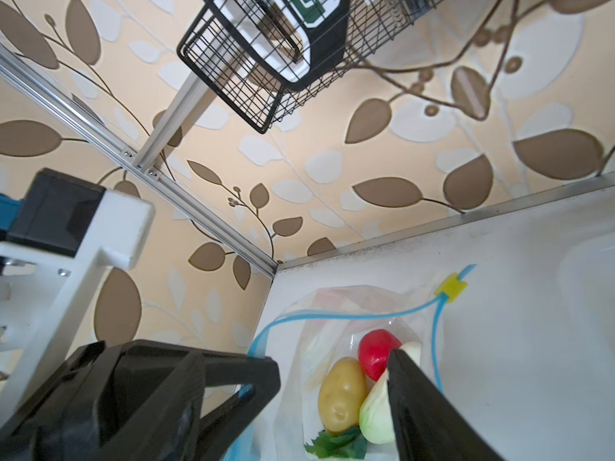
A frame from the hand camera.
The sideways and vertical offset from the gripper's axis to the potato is 65mm right and 269mm down.
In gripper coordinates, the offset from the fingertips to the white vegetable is 95mm right, 264mm down and 113mm forward.
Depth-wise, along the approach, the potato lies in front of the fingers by 156mm.
